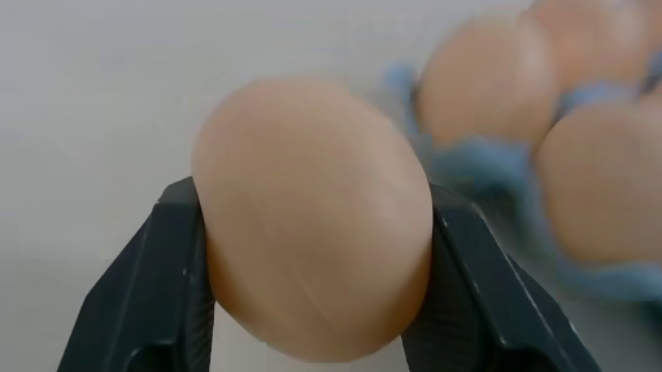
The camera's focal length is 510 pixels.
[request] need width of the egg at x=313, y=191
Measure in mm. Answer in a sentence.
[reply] In reality, the egg at x=313, y=191 is 33 millimeters wide.
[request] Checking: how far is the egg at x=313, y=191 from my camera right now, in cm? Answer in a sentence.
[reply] The distance from the camera to the egg at x=313, y=191 is 6.8 centimeters.
